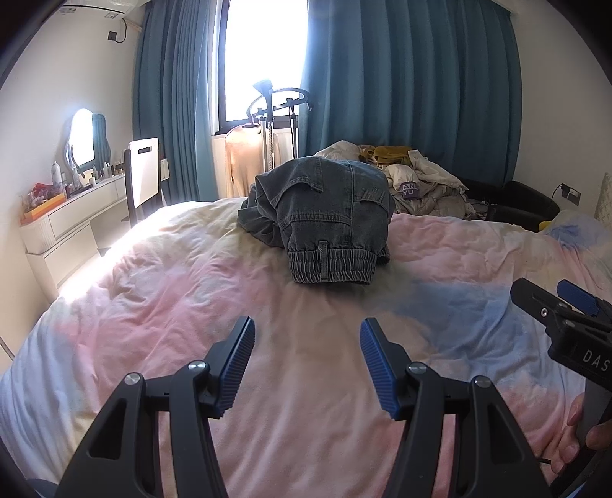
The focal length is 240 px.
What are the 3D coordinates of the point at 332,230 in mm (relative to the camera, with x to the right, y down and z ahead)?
(43, -48, 359)

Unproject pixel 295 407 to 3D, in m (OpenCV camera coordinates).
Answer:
(-0.010, 0.157, 0.220)

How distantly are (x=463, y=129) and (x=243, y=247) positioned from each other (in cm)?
164.7

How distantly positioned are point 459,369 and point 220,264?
0.431m

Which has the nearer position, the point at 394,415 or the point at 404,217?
the point at 394,415

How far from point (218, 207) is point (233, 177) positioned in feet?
2.458

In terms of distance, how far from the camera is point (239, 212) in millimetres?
500

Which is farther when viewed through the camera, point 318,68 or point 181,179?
point 181,179

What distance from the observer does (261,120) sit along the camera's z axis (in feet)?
3.719

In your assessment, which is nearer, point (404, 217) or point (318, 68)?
point (404, 217)

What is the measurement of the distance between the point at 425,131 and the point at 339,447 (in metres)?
1.662

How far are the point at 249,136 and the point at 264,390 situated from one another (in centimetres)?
129.6

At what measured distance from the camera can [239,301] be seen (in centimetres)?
35.1

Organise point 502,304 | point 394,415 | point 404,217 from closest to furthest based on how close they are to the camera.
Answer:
point 394,415, point 502,304, point 404,217

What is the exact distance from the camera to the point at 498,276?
0.413 m

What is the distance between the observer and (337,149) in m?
1.192

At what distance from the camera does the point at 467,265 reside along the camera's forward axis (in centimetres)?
44.7

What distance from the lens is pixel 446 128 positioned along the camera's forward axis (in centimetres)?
117.5

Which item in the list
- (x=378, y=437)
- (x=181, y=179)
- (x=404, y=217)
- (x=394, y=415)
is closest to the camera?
(x=394, y=415)

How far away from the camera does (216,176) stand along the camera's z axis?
62.75 inches

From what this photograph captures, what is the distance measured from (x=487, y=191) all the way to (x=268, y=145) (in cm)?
159.9

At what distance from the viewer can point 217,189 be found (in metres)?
1.616

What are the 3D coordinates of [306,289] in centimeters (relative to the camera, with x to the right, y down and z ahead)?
(0.2, 4.6, 39.4)
